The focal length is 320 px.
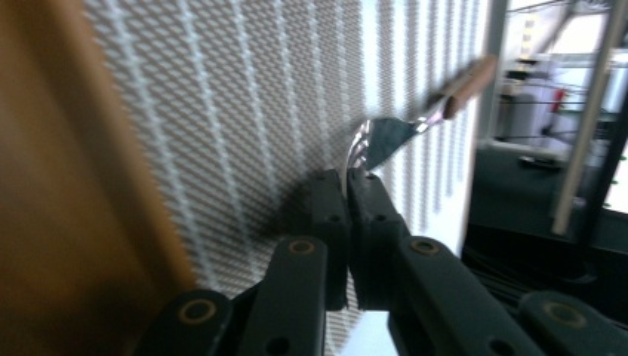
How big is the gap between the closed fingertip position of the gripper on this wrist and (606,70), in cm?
164.3

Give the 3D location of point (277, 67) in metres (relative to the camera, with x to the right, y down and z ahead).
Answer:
(-0.010, -0.029, 0.086)

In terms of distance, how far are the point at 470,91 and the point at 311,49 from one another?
4.89 inches

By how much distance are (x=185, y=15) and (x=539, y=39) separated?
3240mm

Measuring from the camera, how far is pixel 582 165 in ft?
5.066

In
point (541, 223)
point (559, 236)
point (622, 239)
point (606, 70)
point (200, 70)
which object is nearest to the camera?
point (200, 70)

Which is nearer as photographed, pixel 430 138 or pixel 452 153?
pixel 430 138

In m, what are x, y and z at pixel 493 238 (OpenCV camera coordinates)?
(1.284, 0.430, 2.278)

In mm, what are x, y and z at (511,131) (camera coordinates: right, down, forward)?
(1742, -406, 2811)

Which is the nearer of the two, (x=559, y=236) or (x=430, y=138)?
(x=430, y=138)

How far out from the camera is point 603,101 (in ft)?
4.344

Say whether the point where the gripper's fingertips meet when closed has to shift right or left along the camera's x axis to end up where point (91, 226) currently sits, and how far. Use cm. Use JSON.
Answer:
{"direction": "left", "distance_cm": 5.0}

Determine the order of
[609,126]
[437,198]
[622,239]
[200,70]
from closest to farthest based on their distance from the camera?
1. [200,70]
2. [437,198]
3. [609,126]
4. [622,239]

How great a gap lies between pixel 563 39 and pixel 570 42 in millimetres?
54

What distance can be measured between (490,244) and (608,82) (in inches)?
50.56

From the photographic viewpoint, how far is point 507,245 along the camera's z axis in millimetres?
2224

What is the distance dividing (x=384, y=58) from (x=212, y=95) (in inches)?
3.08

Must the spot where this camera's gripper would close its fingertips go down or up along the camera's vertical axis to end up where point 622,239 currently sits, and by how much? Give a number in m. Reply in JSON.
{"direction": "down", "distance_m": 0.324}

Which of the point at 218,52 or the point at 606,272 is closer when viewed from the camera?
the point at 218,52

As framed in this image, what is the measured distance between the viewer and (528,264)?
200.5 centimetres

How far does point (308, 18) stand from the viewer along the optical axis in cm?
8.9

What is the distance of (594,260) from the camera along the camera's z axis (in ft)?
5.996

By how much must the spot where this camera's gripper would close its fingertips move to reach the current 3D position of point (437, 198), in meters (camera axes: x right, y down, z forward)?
(0.073, 0.007, 0.100)

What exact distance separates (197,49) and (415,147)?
0.401 ft

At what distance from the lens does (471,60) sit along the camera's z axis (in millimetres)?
216

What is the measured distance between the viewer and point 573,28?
7.783 feet

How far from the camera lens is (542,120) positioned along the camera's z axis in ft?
8.603
